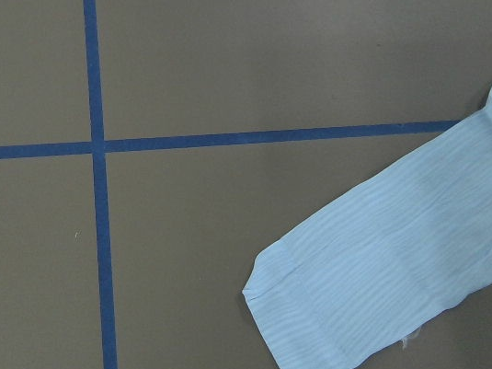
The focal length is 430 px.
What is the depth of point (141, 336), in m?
0.324
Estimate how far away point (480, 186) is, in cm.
38.2
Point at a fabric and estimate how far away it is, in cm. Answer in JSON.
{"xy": [393, 254], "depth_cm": 36.0}
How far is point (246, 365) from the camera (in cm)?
33.2
